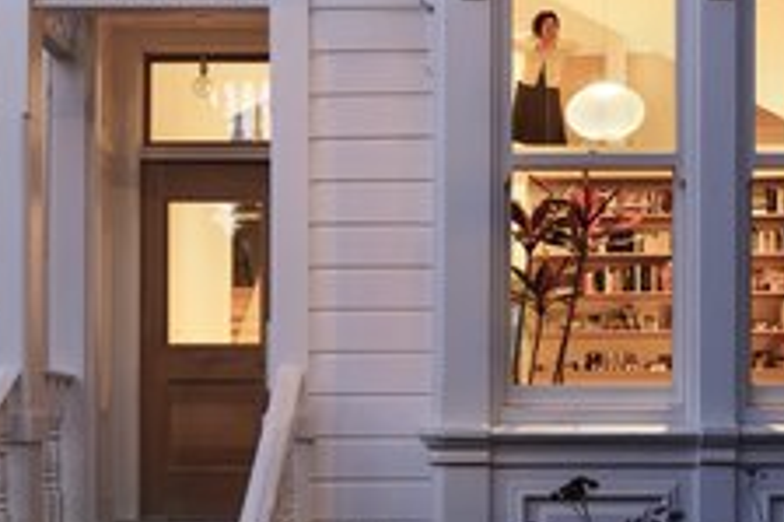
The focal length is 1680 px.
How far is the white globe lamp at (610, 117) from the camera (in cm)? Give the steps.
Edges: (564, 113), (645, 113)
Physical size ≈ 31.3 cm
Apparent size = 645 − 564 = 81 px
Distance from the camera = focal length × physical size ÷ apparent size = 1680 × 31.3 ÷ 81 = 649.2 cm
